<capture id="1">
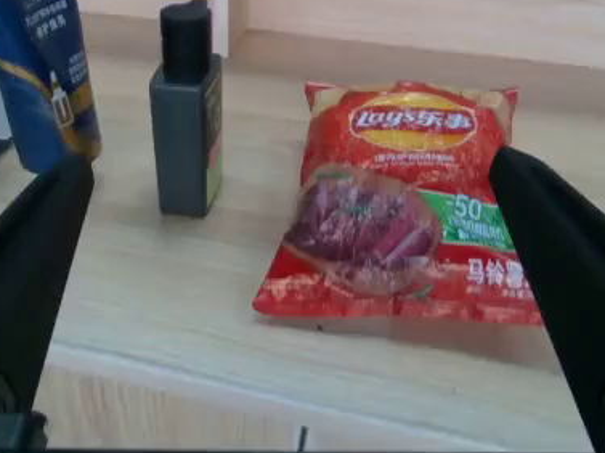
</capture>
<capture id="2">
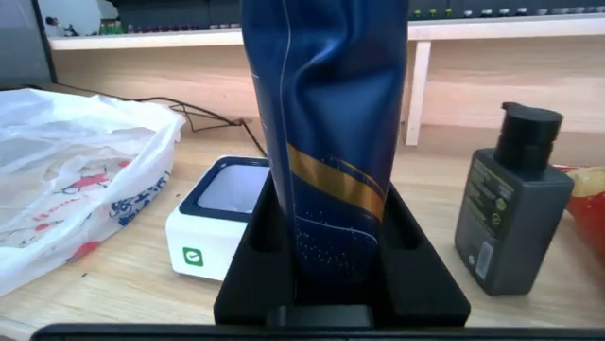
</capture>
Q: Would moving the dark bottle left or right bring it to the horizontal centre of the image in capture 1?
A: right
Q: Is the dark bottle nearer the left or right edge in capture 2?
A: right
